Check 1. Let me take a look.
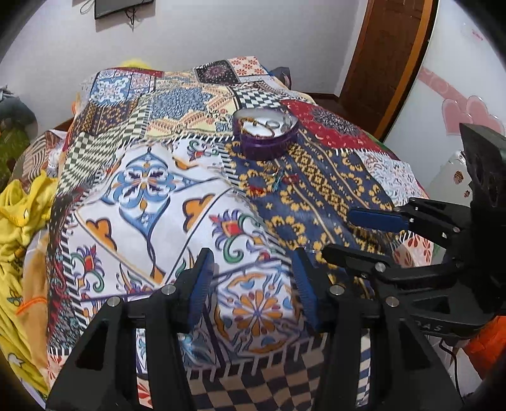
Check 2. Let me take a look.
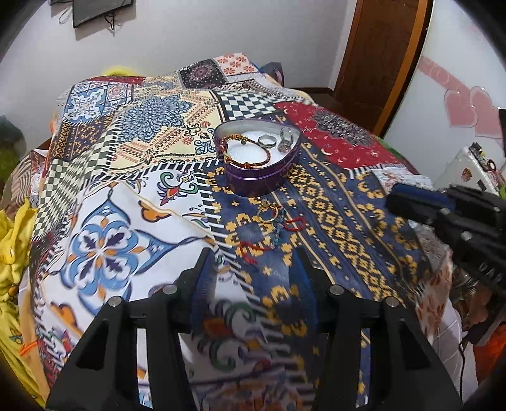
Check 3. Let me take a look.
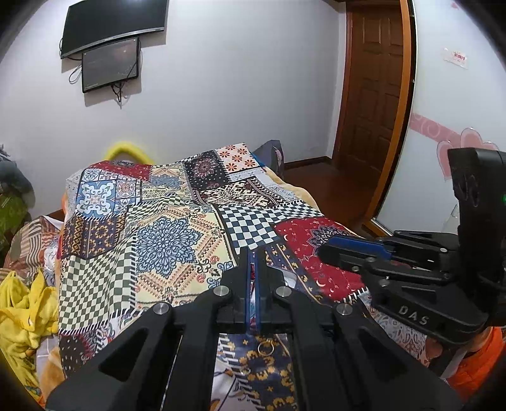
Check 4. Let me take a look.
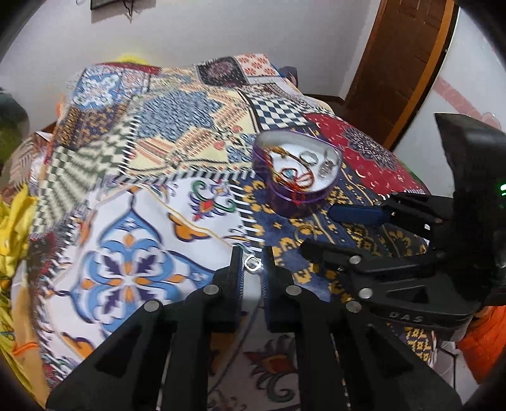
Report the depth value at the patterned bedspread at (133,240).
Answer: roughly 11.2 centimeters
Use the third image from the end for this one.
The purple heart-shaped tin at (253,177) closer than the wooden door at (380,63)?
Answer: yes
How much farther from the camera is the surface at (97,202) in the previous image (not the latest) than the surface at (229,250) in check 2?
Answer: 27.0 centimeters
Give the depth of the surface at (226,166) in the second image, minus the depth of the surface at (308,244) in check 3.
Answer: -15.2 centimeters
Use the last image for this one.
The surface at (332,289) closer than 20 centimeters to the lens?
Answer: yes
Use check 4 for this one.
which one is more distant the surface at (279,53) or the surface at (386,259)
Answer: the surface at (279,53)
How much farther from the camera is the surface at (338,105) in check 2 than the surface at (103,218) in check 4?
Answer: 160.8 centimeters
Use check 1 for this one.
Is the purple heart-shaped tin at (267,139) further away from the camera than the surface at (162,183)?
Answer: yes
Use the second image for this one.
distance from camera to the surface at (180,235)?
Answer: roughly 14.3 centimeters
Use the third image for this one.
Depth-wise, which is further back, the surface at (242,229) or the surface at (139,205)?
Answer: the surface at (139,205)
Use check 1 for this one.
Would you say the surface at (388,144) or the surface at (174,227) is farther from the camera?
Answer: the surface at (388,144)
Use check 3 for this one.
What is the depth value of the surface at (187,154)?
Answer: roughly 136.0 centimeters
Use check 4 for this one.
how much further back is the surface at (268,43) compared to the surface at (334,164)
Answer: roughly 90.2 centimeters
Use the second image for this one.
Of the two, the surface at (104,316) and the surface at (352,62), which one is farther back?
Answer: the surface at (352,62)
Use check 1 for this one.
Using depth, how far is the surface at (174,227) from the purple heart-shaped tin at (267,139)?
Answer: roughly 15.1 centimeters
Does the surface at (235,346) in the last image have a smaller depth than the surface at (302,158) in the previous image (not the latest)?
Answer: yes
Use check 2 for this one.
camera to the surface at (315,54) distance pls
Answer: roughly 140.1 centimeters
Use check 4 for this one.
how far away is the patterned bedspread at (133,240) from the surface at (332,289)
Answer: roughly 15.1 centimeters
